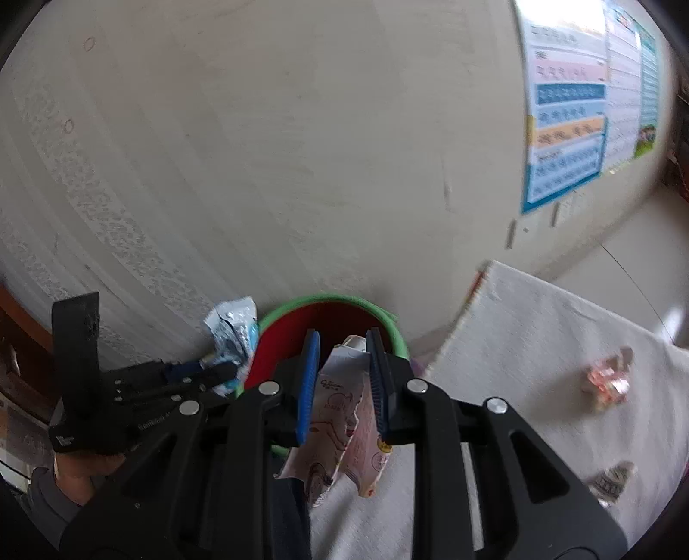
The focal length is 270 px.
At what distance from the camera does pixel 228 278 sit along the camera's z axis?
39.7 centimetres

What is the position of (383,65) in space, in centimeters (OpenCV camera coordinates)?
(4.7, -24.0, 24.0)

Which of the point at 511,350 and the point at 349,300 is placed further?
the point at 349,300

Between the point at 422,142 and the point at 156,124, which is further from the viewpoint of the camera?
the point at 422,142

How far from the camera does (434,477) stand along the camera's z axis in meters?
0.04

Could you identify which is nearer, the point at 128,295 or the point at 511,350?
the point at 511,350

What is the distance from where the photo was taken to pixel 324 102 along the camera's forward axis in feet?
0.85

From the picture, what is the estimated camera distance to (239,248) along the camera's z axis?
0.37m

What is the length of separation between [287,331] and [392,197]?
0.889 ft

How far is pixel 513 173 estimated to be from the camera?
1.292ft

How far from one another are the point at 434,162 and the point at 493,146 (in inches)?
4.79

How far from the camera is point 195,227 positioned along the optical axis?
0.32 m

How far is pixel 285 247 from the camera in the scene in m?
0.39

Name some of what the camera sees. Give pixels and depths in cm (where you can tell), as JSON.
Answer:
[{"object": "pink carton scrap", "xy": [340, 427]}, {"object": "white cloth", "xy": [538, 345], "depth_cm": 26.3}, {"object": "pink crumpled wrapper", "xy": [605, 381]}]

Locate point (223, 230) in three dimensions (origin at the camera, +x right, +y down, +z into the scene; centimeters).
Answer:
(-16.6, -5.6, 33.9)

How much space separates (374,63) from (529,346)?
395mm

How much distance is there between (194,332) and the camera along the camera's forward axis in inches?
18.20
